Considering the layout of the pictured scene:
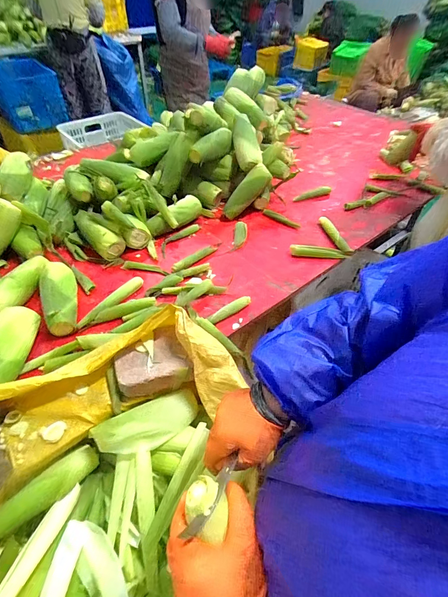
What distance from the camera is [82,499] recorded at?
0.511 metres

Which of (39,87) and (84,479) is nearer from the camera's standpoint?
(84,479)

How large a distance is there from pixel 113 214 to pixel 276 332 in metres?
0.581

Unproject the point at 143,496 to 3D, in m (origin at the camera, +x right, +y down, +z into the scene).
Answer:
(-0.127, 0.310, 0.480)

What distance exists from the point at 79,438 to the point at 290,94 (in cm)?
171.1

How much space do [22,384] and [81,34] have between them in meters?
2.475

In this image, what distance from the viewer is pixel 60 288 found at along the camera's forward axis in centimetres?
64.5

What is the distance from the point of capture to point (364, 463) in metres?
0.195

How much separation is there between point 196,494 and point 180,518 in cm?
2.9

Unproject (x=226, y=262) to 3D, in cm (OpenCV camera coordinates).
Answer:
(0.8, -9.6, 80.5)

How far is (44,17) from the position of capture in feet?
6.148

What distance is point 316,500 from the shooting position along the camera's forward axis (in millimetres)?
218

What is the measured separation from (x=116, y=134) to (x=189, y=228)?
1.326 meters

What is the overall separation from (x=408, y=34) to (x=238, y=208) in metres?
2.162

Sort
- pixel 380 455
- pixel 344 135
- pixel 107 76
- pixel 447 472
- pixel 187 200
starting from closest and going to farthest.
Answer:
pixel 447 472, pixel 380 455, pixel 187 200, pixel 344 135, pixel 107 76

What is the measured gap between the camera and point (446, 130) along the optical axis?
806 millimetres

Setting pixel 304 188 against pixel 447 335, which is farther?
pixel 304 188

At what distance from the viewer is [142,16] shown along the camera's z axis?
6.830ft

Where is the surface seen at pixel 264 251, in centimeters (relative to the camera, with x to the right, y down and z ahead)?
(11.1, -13.1, 83.9)

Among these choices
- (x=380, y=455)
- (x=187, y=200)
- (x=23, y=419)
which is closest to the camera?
(x=380, y=455)

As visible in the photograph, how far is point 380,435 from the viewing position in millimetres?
199

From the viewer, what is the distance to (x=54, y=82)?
6.588 ft

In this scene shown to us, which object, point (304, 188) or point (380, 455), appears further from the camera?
point (304, 188)
